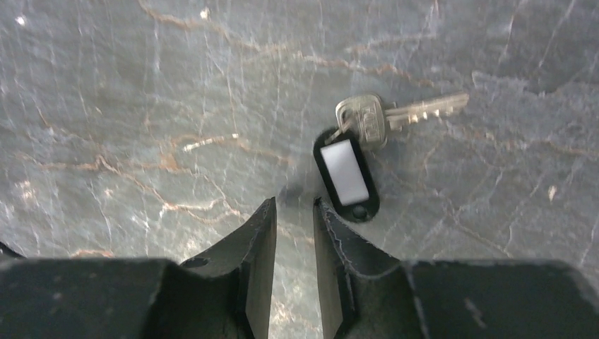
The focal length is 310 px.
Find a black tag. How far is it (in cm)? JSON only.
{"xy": [340, 158], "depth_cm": 14.1}
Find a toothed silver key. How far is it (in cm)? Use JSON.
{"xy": [369, 116], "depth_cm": 13.3}
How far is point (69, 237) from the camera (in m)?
0.202
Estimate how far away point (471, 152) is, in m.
0.129
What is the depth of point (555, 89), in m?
0.115
